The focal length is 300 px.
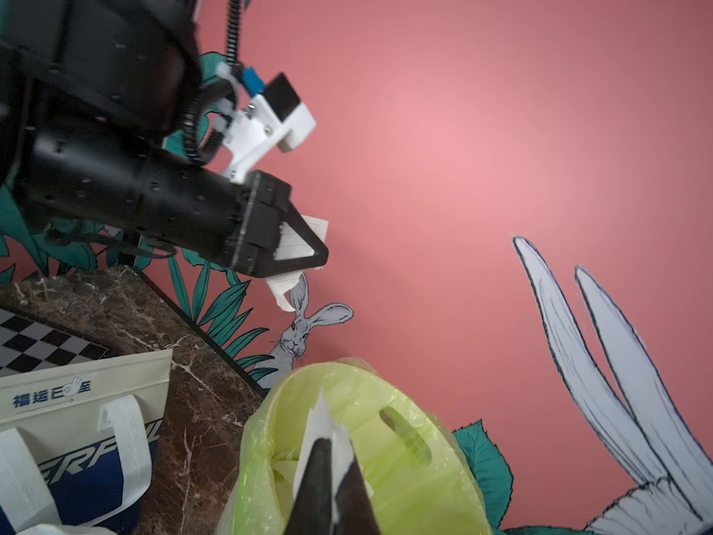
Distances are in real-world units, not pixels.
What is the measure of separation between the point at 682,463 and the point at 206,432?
754mm

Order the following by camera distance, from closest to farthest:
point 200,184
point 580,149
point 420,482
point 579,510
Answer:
point 200,184
point 420,482
point 580,149
point 579,510

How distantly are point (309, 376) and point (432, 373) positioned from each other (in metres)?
0.30

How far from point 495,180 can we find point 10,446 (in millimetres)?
640

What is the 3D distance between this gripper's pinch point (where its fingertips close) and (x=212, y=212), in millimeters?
155

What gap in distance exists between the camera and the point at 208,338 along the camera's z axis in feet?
2.40

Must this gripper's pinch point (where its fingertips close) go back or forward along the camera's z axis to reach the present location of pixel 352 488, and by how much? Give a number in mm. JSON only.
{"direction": "back", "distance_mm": 25}

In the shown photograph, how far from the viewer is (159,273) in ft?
2.48

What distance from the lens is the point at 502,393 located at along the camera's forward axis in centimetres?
54.8

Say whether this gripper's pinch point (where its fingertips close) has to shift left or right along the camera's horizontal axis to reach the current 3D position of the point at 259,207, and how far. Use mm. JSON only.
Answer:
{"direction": "left", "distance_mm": 56}

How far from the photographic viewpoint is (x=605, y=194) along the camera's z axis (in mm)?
475

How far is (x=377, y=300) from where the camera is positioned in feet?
1.96

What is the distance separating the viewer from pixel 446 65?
51.1 centimetres

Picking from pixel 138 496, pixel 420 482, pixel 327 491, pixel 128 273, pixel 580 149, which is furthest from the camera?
pixel 128 273

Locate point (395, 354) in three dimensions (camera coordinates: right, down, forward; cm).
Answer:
(7.3, 16.1, 60.1)

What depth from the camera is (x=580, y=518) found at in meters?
0.53

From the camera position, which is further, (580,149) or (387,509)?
(580,149)

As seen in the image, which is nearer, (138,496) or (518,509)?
(138,496)

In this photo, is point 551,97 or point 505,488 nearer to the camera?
point 551,97

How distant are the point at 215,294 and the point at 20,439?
0.51 metres

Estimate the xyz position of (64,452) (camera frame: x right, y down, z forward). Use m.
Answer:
(-0.275, 0.162, 0.251)

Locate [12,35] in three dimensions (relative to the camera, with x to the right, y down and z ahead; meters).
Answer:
(-0.144, -0.091, 0.114)

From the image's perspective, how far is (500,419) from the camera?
0.55 m

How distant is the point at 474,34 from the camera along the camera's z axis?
496 mm

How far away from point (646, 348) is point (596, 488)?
0.23m

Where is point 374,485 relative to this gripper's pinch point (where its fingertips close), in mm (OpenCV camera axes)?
(34, 254, 355)

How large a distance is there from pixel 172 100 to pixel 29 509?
0.32m
